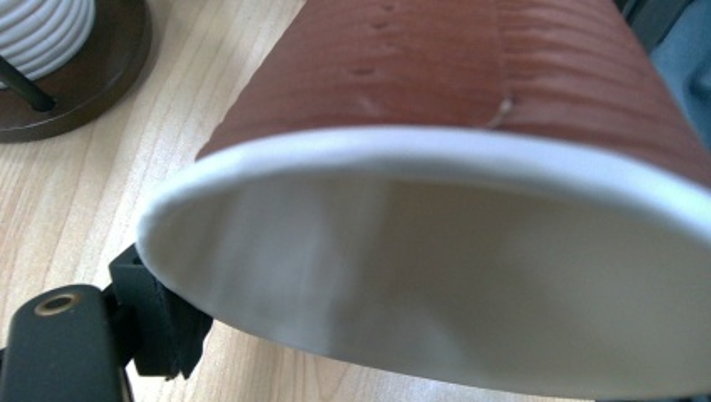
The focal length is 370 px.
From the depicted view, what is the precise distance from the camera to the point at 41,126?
0.143 m

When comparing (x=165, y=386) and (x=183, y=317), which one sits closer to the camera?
(x=183, y=317)

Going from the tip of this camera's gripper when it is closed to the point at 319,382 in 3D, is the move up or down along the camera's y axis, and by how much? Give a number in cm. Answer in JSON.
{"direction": "down", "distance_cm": 6.7}

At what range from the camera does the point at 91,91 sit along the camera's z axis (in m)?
0.149

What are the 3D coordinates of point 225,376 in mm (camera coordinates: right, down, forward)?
(-51, 69, 142)

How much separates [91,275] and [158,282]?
0.340 feet

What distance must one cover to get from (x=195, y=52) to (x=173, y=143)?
47mm

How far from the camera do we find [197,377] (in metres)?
0.140

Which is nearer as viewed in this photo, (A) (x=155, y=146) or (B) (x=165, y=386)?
(B) (x=165, y=386)

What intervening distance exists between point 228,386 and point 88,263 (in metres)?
0.074

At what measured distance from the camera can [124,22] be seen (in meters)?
0.158

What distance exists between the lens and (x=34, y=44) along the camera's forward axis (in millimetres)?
132

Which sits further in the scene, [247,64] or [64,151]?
[247,64]

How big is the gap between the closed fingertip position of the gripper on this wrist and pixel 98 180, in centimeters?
12.4

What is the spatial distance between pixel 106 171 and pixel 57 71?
0.142 feet

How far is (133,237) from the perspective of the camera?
0.148 meters

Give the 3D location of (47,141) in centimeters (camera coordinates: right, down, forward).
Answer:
(-12.9, -2.5, 15.1)

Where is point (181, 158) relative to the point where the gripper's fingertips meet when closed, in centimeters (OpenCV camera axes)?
(-8.6, -2.6, 4.6)

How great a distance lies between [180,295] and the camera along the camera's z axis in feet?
0.224

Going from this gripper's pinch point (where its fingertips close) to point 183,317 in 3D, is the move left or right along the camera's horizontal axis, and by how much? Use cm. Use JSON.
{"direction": "left", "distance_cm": 4.3}

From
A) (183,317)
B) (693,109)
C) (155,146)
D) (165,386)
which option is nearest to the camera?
(183,317)

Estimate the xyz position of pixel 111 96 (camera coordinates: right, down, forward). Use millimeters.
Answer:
(-105, -45, 155)

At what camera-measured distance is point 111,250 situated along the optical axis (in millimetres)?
145

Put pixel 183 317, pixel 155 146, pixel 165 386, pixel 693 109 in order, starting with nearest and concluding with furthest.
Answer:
pixel 183 317
pixel 165 386
pixel 155 146
pixel 693 109

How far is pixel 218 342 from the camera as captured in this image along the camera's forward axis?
145 mm

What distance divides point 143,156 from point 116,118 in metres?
0.022

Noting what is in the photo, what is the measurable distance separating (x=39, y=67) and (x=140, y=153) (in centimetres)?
4.6
